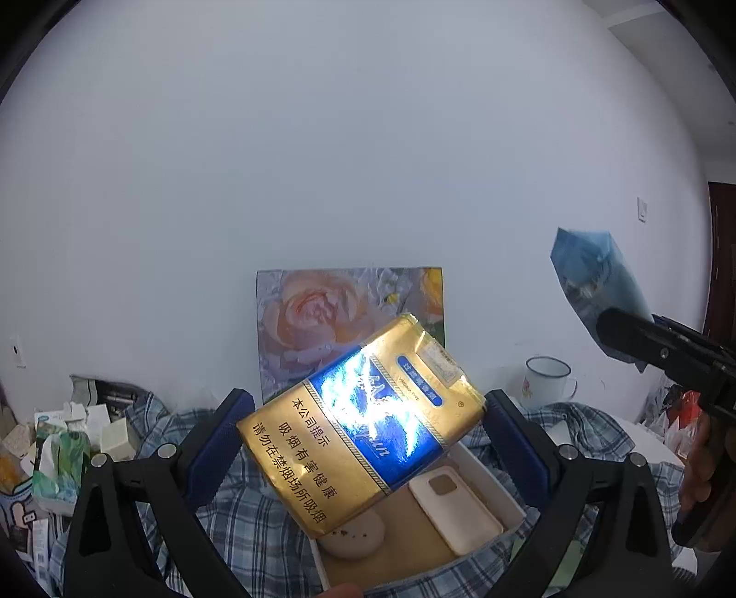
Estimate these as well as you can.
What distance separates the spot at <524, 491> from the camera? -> 6.5 centimeters.
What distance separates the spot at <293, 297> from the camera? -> 42.1 centimeters.
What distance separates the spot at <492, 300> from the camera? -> 55.1 centimeters.
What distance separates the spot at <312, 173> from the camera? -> 42.0 centimeters.
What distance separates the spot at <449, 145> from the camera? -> 45.8 centimeters.
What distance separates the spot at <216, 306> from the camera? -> 43.1 centimeters.
